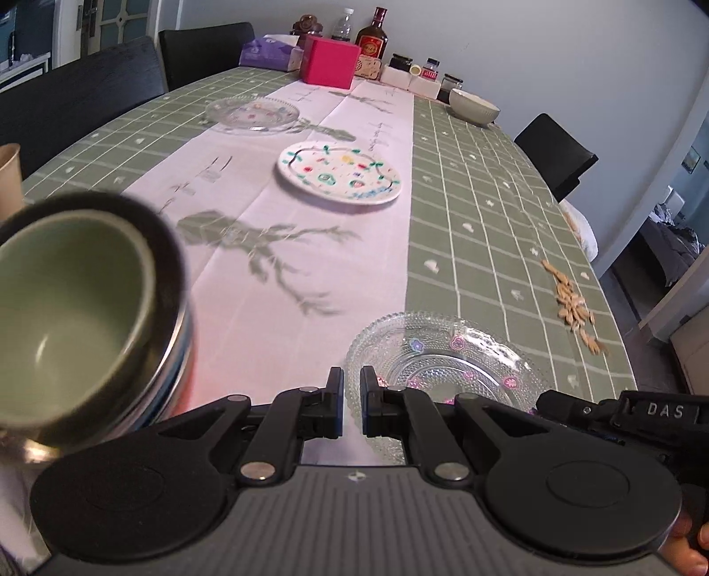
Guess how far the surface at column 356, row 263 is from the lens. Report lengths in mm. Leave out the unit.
277
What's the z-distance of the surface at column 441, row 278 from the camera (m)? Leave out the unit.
0.293
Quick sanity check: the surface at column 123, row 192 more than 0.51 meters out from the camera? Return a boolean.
False
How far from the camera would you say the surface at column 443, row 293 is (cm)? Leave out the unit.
28.1
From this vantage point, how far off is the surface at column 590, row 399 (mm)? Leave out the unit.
241
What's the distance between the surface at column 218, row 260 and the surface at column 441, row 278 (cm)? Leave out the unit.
19.1
